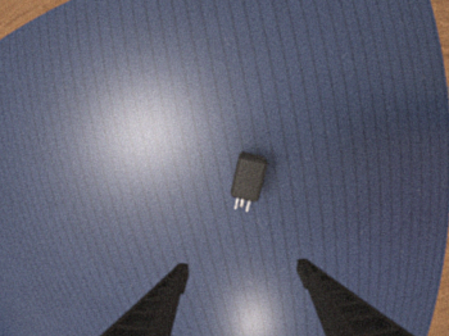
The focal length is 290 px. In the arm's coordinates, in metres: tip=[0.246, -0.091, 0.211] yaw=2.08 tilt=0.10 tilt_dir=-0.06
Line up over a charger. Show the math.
Charger: at (248, 177)
Spot straight below the gripper: (245, 197)
Error right in the picture ≈ 0.004 m
Error up in the picture ≈ 0.029 m
Picture right, in the arm's axes = (cos(yaw), sin(yaw)) = (cos(2.08), sin(2.08)) = (-0.487, 0.873)
Picture up, in the arm's axes = (-sin(yaw), cos(yaw)) = (-0.873, -0.487)
Move = error right × picture right + error up × picture up = 0.004 × (-0.487, 0.873) + 0.029 × (-0.873, -0.487) = (-0.027, -0.011) m
Goal = tip + move = (0.246, -0.091) + (-0.027, -0.011) = (0.219, -0.102) m
Length of the move = √((-0.027)² + (-0.011)²) = 0.029 m
Lined up before moving (within 0.02 m)? 0.029 ≥ 0.02, so no
